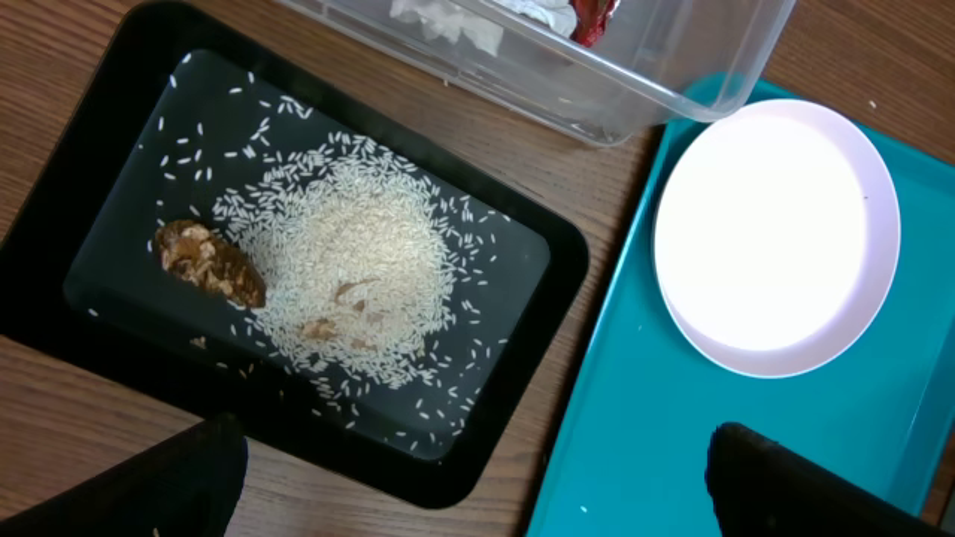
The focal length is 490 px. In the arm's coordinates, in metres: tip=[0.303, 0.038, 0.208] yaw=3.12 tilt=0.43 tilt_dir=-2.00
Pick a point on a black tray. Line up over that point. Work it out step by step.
Black tray: pixel (81, 270)
Where the gripper would land: (416, 302)
Error right in the image: about -0.186 m
Error up in the image: about 0.019 m
Image right, in the arm's axes = (cos(yaw), sin(yaw)) = (cos(3.12), sin(3.12)) = (-1.000, 0.022)
Image up, in the arm's axes = (-sin(yaw), cos(yaw)) = (-0.022, -1.000)
Move = error right * image right + error up * image up = -0.186 * (-1.000, 0.022) + 0.019 * (-0.022, -1.000) = (0.186, -0.023) m
Target = tip + move = (0.303, 0.038) + (0.186, -0.023) = (0.489, 0.015) m
Length of the move = sqrt(0.186^2 + (-0.023)^2) = 0.187 m
Lined up before moving (within 0.02 m)? 0.187 >= 0.02, so no
